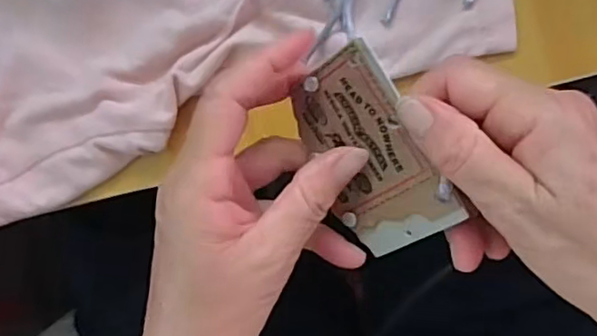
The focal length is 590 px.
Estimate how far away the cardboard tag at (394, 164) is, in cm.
25.1
